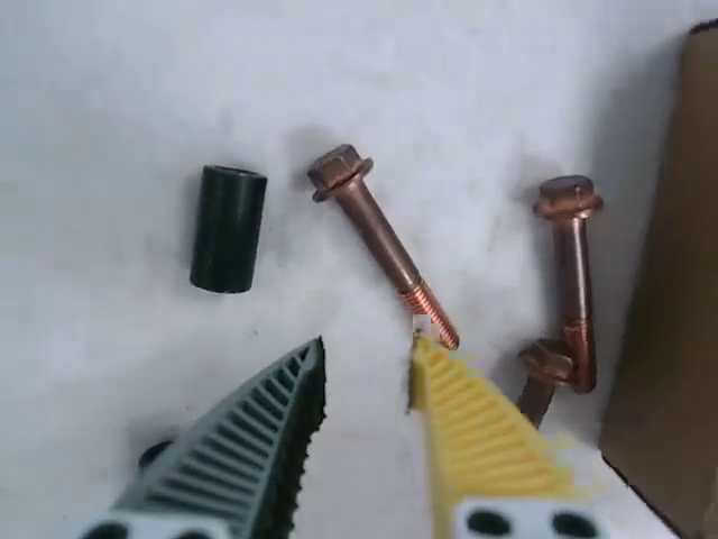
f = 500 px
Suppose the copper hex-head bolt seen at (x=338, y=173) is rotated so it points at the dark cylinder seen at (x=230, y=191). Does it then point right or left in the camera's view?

Left.

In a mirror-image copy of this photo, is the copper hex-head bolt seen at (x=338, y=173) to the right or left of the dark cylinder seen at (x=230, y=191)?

Left.

